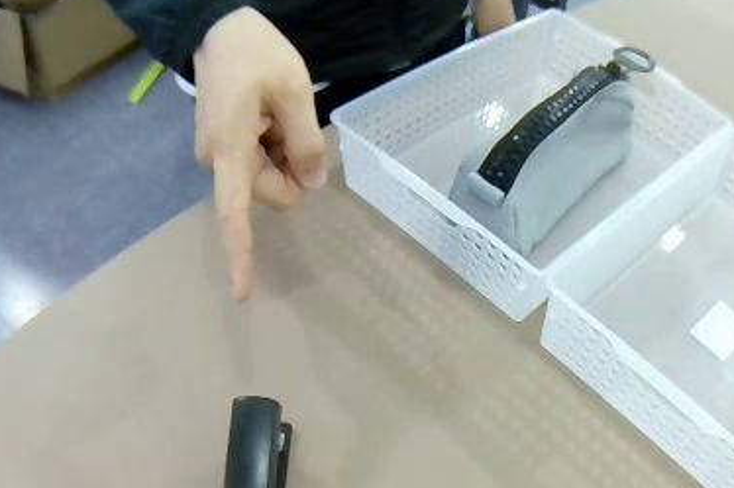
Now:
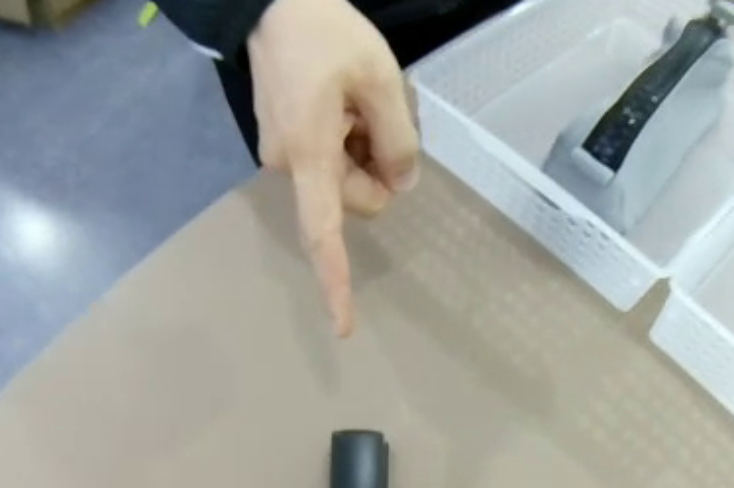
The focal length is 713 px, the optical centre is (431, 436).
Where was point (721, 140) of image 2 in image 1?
[624, 179]
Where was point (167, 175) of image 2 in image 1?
hidden
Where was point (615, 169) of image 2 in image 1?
[506, 190]
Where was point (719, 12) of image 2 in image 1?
[621, 60]
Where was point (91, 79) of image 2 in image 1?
[82, 151]
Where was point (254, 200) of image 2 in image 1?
[195, 225]
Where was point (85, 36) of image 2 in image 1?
[79, 110]
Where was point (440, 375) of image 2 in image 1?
[344, 371]
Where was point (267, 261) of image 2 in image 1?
[202, 274]
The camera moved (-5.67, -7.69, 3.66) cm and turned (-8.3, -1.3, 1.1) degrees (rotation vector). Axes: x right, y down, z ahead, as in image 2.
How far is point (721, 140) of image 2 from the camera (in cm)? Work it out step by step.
Same point in image 1: (624, 179)
Lens distortion: too large to triangulate
Depth by eye: about 52.6 cm
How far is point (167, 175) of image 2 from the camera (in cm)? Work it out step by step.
Same point in image 1: hidden, so can't triangulate
Depth by eye: about 153.9 cm
